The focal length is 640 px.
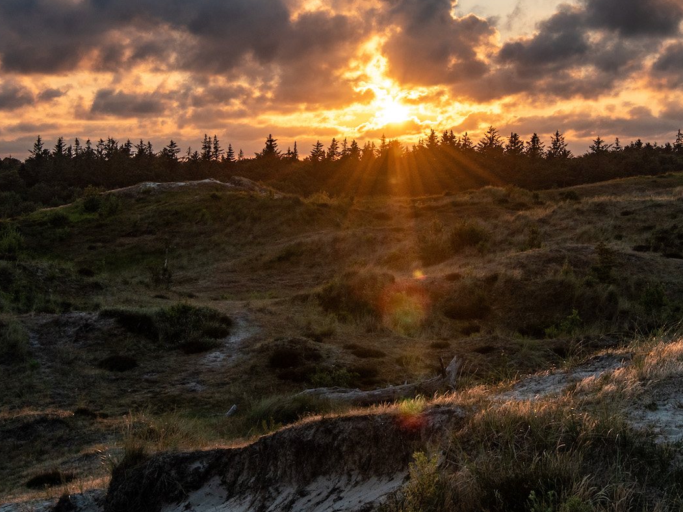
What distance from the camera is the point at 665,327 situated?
19.0 meters

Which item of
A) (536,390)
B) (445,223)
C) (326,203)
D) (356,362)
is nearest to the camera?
(536,390)

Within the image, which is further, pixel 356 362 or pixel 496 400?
pixel 356 362

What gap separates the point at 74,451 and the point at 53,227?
1722 inches

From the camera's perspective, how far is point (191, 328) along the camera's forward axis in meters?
26.7

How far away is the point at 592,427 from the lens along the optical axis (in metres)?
5.97

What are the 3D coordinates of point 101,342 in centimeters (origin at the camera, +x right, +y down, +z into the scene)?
(-948, 330, 2627)

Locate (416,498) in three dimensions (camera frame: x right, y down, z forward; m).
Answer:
(0.63, 1.96, 5.50)

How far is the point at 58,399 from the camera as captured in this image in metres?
21.0

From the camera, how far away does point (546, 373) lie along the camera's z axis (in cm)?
1208

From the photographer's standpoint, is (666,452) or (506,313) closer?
(666,452)

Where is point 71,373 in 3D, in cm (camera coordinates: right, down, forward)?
(-939, 400, 2325)

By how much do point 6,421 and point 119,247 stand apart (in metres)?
36.2

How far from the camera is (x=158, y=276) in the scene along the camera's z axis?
42717mm

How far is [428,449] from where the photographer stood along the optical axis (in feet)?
21.8

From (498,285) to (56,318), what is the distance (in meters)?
18.7

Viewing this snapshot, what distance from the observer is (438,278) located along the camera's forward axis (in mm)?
28454

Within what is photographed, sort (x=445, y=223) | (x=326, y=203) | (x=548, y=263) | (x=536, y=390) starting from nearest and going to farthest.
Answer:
(x=536, y=390), (x=548, y=263), (x=445, y=223), (x=326, y=203)

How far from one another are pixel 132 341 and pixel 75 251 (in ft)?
93.1

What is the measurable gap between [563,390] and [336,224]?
45.2 meters

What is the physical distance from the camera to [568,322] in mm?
22351

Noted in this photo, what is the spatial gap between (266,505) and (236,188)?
60236 millimetres

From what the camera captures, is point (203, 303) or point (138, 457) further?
point (203, 303)
